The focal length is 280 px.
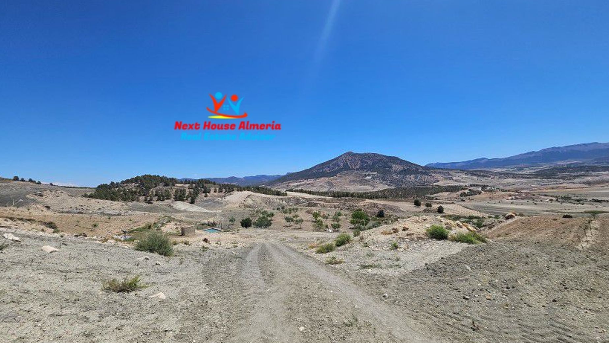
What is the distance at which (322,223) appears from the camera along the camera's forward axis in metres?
47.4

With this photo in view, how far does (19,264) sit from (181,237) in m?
22.7

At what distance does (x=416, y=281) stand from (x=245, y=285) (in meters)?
6.19

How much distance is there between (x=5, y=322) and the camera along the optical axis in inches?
200

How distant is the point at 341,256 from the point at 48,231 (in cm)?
2301

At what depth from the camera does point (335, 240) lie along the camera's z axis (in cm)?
2054

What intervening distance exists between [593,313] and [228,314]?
907cm

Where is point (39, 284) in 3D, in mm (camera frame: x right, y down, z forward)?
(-6667, 2862, 7038)

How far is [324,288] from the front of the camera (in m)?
9.54

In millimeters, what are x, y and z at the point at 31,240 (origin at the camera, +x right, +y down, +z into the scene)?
(-11687, 2955, 11949)

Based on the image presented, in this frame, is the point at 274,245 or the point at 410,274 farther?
the point at 274,245

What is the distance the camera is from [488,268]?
1065 centimetres

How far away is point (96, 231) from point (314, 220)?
105 ft

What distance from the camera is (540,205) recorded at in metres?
76.7

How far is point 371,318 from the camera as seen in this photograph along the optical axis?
7.20m

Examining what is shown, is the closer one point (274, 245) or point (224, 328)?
point (224, 328)

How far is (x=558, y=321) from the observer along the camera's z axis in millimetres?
6673

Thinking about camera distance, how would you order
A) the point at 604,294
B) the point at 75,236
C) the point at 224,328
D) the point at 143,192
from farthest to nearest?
the point at 143,192 > the point at 75,236 > the point at 604,294 > the point at 224,328

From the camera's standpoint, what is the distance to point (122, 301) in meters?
7.42

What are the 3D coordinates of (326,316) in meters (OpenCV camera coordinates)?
(0.56, 3.68, 7.16)

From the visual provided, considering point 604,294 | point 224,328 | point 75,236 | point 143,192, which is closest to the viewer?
point 224,328

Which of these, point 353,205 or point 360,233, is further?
point 353,205

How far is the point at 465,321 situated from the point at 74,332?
843cm
